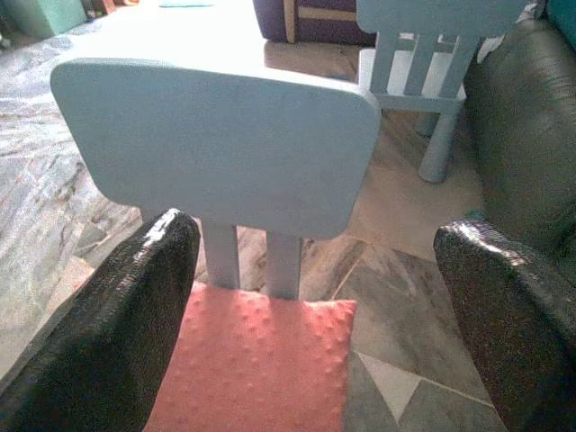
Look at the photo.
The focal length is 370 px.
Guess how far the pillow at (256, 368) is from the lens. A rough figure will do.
Somewhere near 40 cm.

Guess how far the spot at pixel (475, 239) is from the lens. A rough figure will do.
Somewhere near 8 cm.

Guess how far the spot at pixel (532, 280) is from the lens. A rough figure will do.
Somewhere near 7 cm.

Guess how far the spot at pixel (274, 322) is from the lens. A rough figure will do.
Somewhere near 44 cm.

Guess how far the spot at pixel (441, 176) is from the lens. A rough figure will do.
Somewhere near 108 cm.

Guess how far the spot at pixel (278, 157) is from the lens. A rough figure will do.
Somewhere near 37 cm.

